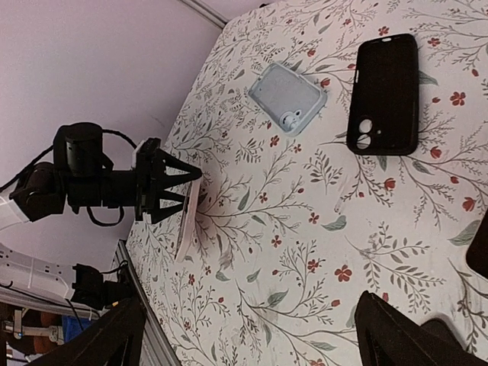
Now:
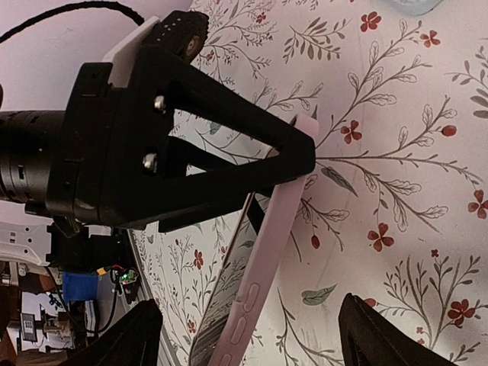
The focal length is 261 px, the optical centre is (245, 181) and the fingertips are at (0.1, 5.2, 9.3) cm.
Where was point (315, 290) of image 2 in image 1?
[252, 274]
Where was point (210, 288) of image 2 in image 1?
[199, 294]
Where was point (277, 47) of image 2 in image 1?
[232, 155]
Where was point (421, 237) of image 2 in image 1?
[291, 237]
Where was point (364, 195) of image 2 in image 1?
[269, 224]
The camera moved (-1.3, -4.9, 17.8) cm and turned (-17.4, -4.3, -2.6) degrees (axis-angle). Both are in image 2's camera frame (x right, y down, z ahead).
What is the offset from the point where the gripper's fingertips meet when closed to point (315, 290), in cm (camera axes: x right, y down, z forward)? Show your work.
Match in image 1: (252, 274)
Lens distortion: noticeable, but triangulation still works here
Without the rotation = (252, 274) rotated by (17.4, 4.3, 2.6) degrees = (269, 192)
Parallax in y = 192 - 290 = -98 px
Pixels from centre = 192 - 181 = 11 px
Depth = (focal length * move down - pixels from centre * move ahead) / parallax = (261 * (-4.9) - 11 * 17.8) / (-98) = (-1278.9 - 195.8) / (-98) = -1474.7 / (-98) = 15.0 cm
Right of the camera ~ 4.4 cm
Down from the camera ~ 6.9 cm
From the fingertips = (right, down, depth) - fingertips = (4.4, 6.9, 15.0) - (0.1, 5.2, 9.3) = (4.3, 1.7, 5.7) cm
Between the fingers? no
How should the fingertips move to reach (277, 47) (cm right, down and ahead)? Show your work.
Match in image 1: (232, 155)
Lens distortion: too large to triangulate
Depth by eye ~ 20.2 cm
Right of the camera ~ 2.8 cm
Down from the camera ~ -11.5 cm
From the fingertips = (right, down, depth) - fingertips = (2.8, -11.5, 20.2) - (0.1, 5.2, 9.3) = (2.7, -16.7, 10.9) cm
Between the fingers? no
